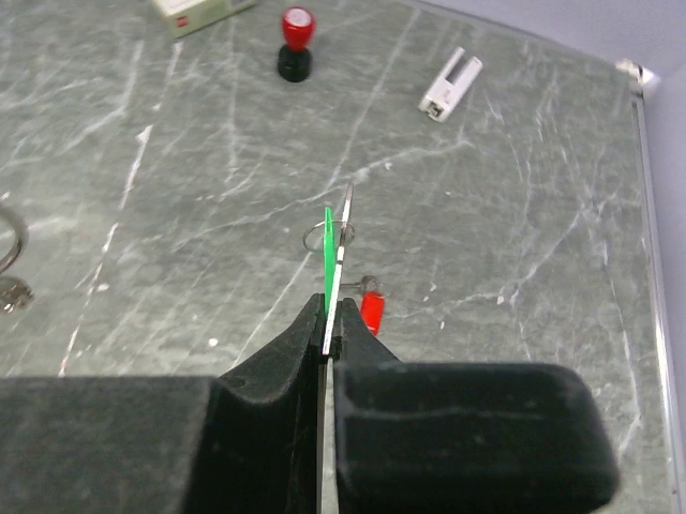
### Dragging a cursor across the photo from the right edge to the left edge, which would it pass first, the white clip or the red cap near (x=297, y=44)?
the white clip

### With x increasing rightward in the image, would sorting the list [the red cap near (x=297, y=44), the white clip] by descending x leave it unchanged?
no

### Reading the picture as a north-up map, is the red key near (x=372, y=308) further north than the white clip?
no

